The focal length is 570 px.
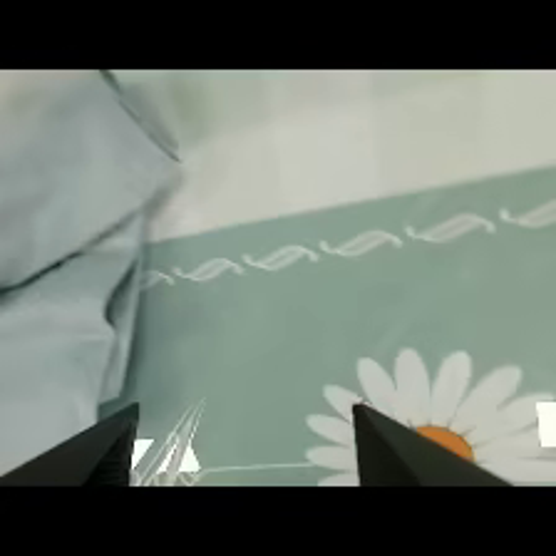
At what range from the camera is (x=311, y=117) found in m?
0.246

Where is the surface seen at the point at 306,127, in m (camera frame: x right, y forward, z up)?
(0.028, 0.248, 0.079)

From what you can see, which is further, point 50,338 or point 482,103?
point 50,338

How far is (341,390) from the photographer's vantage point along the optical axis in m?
0.293

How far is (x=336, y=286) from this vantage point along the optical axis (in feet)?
0.893

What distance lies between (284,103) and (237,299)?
9.7cm

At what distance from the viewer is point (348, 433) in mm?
300

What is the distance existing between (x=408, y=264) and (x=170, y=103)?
0.131m

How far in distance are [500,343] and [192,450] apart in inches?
7.06

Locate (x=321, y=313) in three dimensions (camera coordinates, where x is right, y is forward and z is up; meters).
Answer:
(0.039, 0.280, -0.002)

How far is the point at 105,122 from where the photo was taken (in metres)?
0.271

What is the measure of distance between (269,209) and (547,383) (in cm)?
15.2

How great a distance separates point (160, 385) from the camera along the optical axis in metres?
0.323

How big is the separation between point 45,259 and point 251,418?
14.4 centimetres

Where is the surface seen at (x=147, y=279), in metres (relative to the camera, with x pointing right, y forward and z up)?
(-0.050, 0.302, 0.016)

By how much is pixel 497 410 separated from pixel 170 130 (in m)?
0.206

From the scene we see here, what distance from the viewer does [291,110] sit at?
9.71 inches

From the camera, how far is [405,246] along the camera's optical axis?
0.257 m

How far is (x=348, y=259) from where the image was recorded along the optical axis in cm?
26.6
